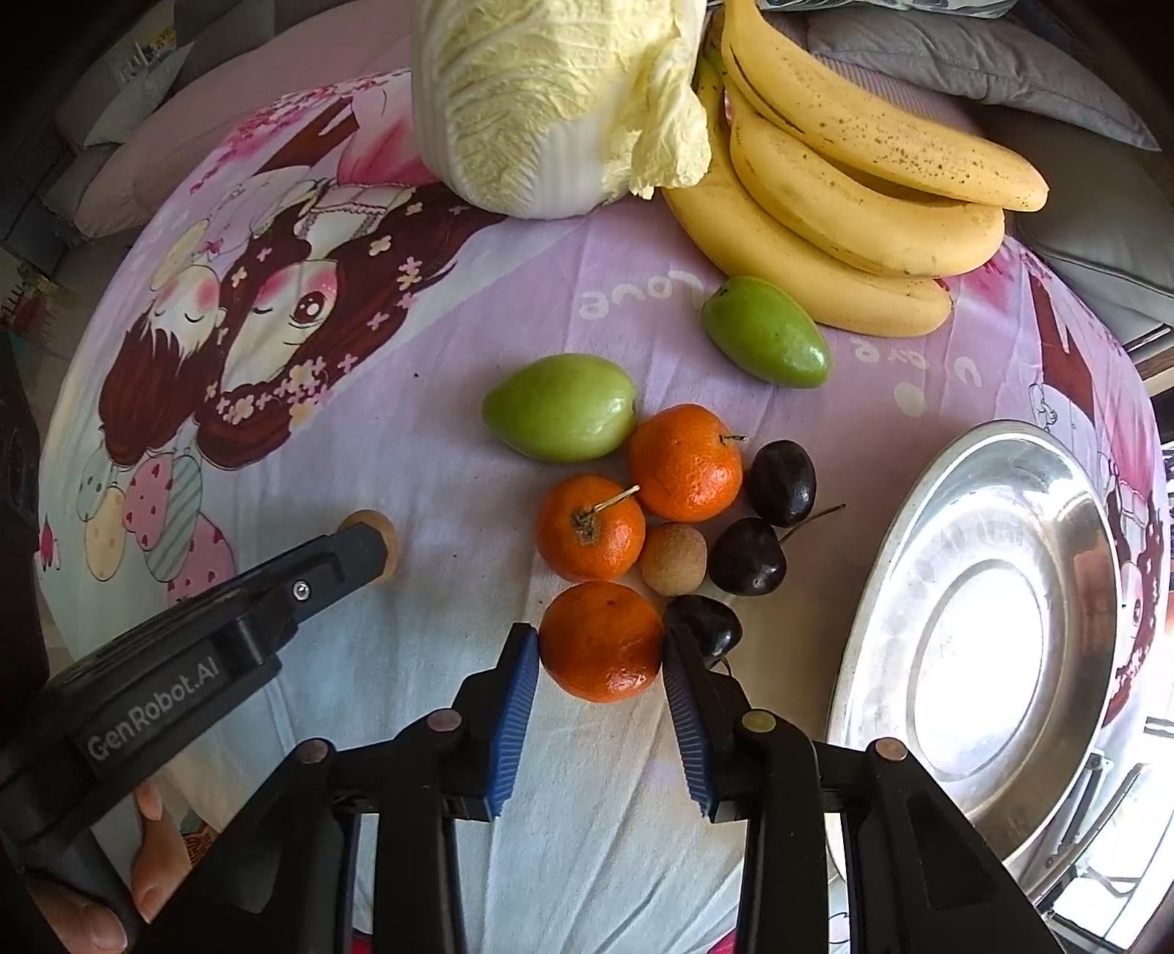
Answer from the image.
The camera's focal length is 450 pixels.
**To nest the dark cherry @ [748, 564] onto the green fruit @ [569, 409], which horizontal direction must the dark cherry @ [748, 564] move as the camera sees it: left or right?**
left

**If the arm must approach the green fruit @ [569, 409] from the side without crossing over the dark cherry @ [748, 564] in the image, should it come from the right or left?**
left

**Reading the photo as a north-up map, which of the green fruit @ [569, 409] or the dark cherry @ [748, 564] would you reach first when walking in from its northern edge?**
the green fruit

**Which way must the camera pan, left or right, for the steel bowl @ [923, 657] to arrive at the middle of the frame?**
right

